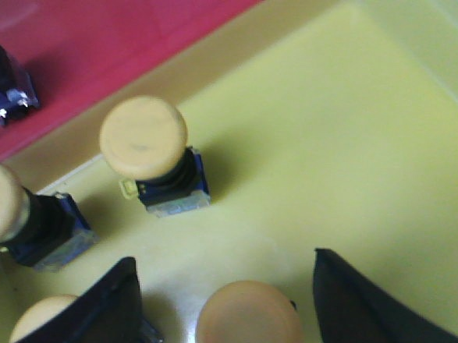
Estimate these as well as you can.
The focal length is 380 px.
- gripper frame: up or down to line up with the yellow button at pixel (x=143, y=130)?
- It's up in the gripper's frame.
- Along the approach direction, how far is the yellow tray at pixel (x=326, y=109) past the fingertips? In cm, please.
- It's 14.6 cm.
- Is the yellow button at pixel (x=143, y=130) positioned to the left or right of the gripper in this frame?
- Left, as far as I can tell.
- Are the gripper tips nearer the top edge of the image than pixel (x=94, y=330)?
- Yes.
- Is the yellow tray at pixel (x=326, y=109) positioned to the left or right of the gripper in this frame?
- Looks like right.
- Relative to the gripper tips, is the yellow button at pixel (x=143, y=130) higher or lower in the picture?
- In the picture, the yellow button at pixel (x=143, y=130) appears higher than the gripper tips.
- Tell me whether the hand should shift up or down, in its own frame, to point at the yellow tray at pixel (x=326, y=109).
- Shift up.
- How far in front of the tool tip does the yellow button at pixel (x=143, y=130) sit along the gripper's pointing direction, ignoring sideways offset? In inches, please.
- 2.6 in ahead.
